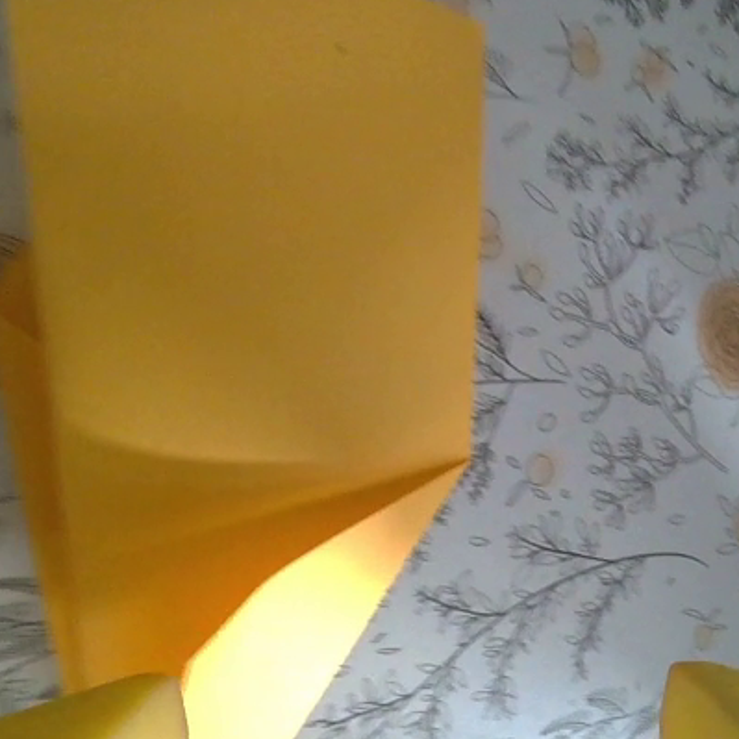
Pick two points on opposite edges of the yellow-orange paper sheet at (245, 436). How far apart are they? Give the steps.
Real span ~ 9.8 cm
Endpoints: (11, 432), (466, 441)
Apparent span = sqrt((466 - 11)**2 + (441 - 432)**2) = 455 px
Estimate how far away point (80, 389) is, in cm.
12.3
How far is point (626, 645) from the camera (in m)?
0.222
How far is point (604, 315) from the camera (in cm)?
21.8
